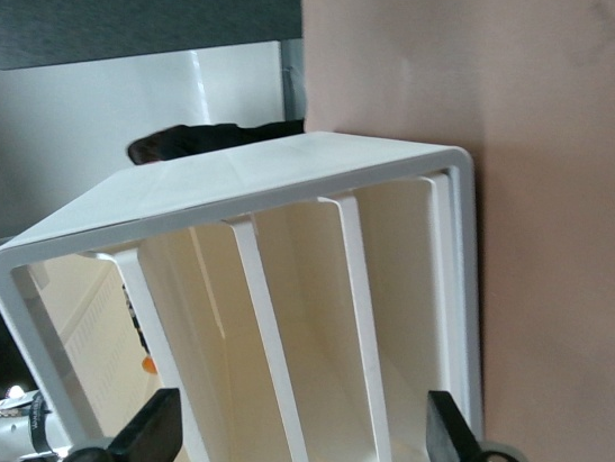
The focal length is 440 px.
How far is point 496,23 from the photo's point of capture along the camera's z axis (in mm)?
249

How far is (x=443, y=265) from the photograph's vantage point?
312 mm

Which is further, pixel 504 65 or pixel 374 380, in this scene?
pixel 374 380

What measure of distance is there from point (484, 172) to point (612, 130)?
10.1 centimetres

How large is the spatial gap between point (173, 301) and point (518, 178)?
0.247 m

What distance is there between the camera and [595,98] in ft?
0.632

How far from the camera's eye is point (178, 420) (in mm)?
151

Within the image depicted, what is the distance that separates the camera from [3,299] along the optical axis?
0.241m

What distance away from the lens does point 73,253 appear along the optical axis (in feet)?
0.786

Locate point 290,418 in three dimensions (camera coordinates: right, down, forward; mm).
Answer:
(-12, 137, 312)

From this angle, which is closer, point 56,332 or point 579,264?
point 579,264

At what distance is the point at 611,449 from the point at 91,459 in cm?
25.0

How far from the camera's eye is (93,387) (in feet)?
0.981

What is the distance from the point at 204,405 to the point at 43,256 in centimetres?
15.7

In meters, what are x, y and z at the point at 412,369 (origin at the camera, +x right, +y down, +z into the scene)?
(0.098, 0.130, 0.399)

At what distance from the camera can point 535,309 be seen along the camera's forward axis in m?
0.259

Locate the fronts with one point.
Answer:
(305, 315)

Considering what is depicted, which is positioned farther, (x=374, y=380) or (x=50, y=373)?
(x=374, y=380)
